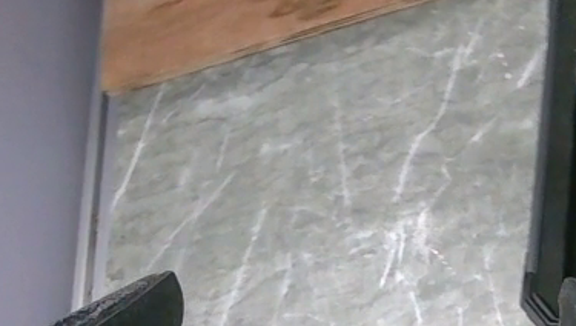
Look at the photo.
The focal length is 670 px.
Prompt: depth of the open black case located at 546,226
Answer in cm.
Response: The open black case located at 546,226 appears at a camera distance of 30.3cm.

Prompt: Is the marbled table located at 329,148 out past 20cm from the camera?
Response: yes

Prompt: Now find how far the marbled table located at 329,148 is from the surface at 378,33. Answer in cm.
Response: Measured in 3D, the distance from the surface at 378,33 to the marbled table located at 329,148 is 8.9cm.

